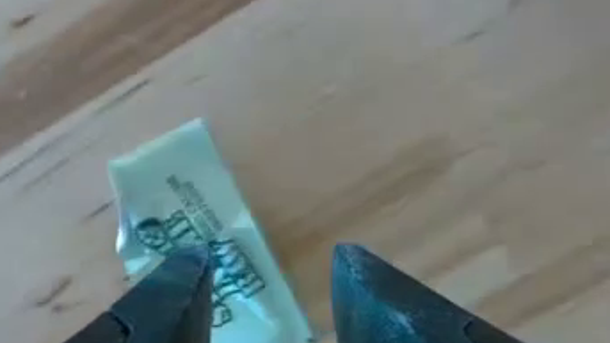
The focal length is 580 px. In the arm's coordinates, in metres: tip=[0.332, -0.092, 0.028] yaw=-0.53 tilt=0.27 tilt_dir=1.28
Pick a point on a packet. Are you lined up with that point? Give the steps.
Packet: pixel (194, 231)
Going straight down, the gripper lands at: (277, 239)
Offset right in the picture ≈ -0.020 m
Offset up in the picture ≈ 0.001 m
Picture right, in the arm's axes = (cos(yaw), sin(yaw)) = (cos(-0.53), sin(-0.53)) = (0.863, -0.506)
Picture up, in the arm's axes = (-sin(yaw), cos(yaw)) = (0.506, 0.863)
Move = offset right · picture right + offset up · picture up = -0.020 · (0.863, -0.506) + 0.001 · (0.506, 0.863) = (-0.017, 0.011) m
New position = tip + move = (0.332, -0.092) + (-0.017, 0.011) = (0.315, -0.081) m
Length of the move = √((-0.017)² + 0.011²) = 0.02025 m
Lined up (within 0.02 m)? 0.02025 ≥ 0.02, so no
